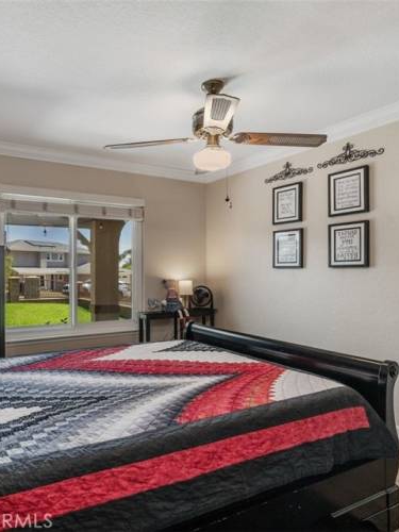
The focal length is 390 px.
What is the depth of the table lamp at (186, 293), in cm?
453.1
